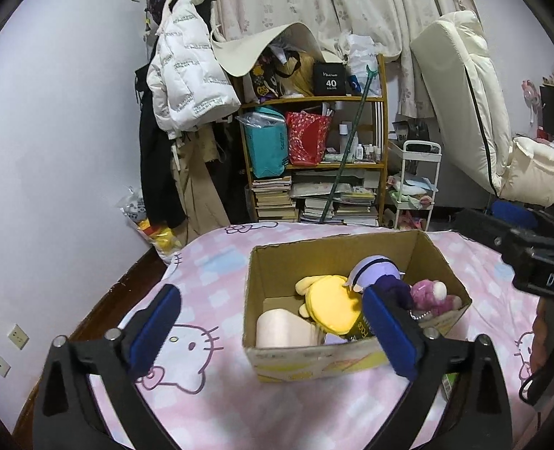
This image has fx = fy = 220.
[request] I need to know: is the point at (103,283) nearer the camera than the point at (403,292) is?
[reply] No
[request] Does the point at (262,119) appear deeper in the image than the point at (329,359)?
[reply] Yes
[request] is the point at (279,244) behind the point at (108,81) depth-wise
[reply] No
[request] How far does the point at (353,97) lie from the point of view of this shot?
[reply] 0.822 metres
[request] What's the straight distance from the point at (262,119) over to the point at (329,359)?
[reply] 0.936 metres
